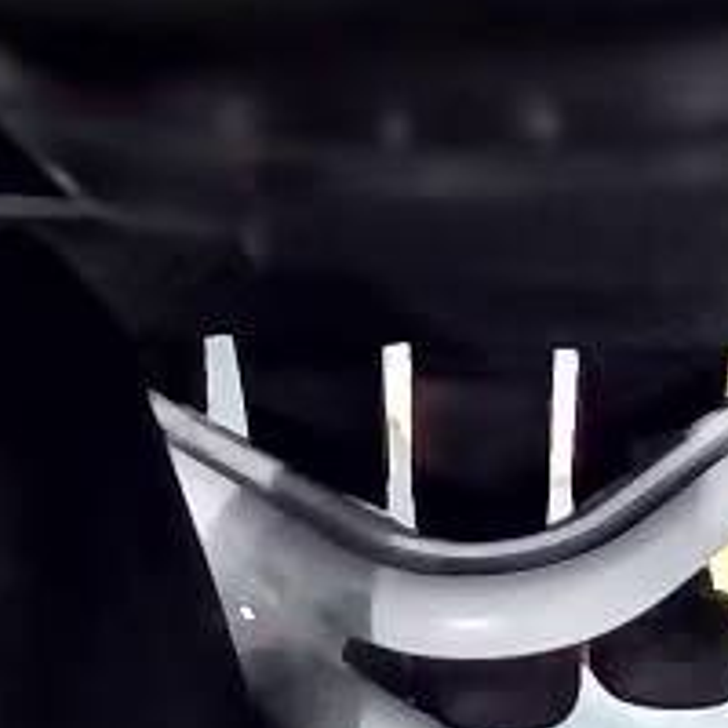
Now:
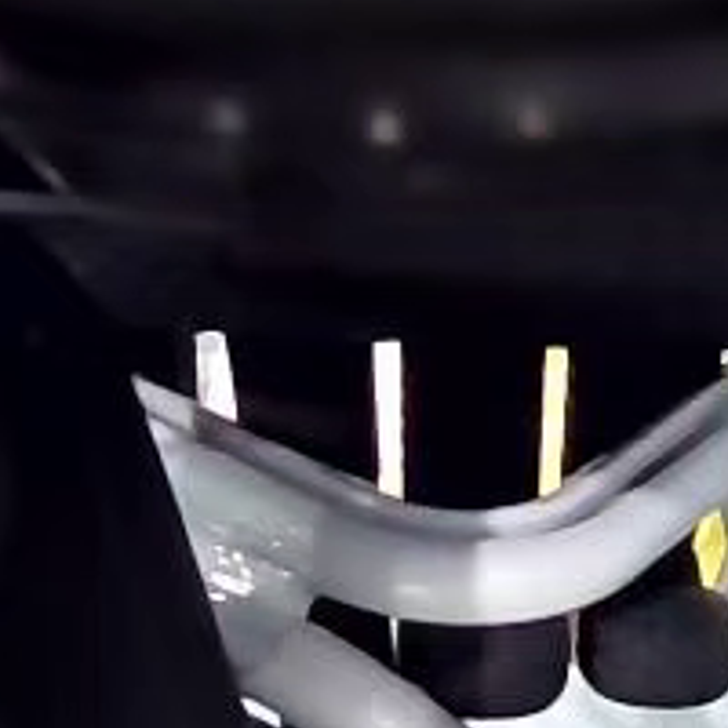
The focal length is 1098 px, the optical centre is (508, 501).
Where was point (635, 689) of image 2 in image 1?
on the gripper
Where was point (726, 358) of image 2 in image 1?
on the gripper
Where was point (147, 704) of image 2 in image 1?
on the gripper
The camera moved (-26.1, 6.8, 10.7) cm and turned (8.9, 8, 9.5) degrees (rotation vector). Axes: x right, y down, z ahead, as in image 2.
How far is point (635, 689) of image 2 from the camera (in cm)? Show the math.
In image 1: it moves with the camera, so can't triangulate
Estimated depth ≈ 11.9 cm
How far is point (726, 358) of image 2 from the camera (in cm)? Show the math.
In image 1: it moves with the camera, so can't triangulate
Estimated depth ≈ 9.4 cm
